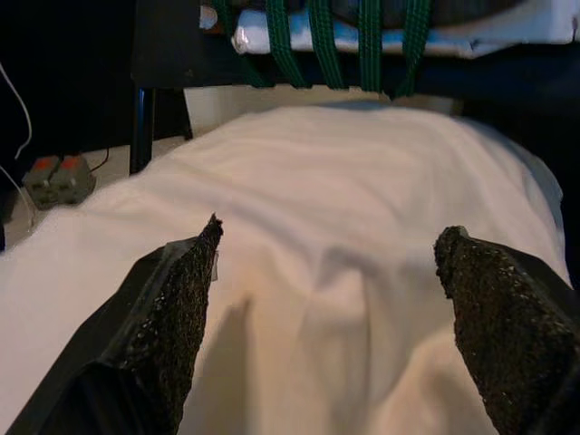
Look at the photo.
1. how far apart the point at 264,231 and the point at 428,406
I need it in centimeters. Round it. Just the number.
9
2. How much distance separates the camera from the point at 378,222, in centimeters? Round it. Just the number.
18
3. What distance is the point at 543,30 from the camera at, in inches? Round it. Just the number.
9
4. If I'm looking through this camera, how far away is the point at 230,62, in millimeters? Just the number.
336
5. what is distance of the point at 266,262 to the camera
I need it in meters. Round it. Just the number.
0.15
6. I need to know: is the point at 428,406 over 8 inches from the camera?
no
